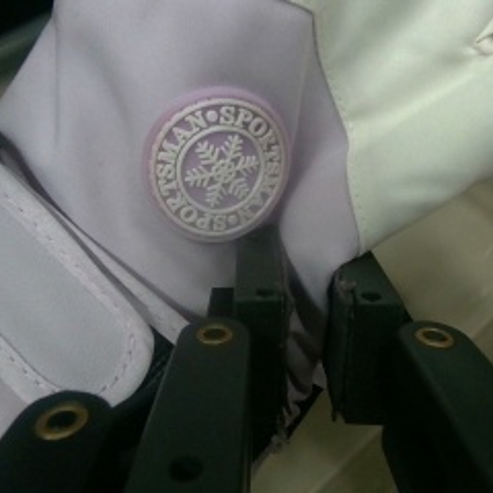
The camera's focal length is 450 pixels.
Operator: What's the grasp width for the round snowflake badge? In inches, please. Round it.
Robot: 1 inch
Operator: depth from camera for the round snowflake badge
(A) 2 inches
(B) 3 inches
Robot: B
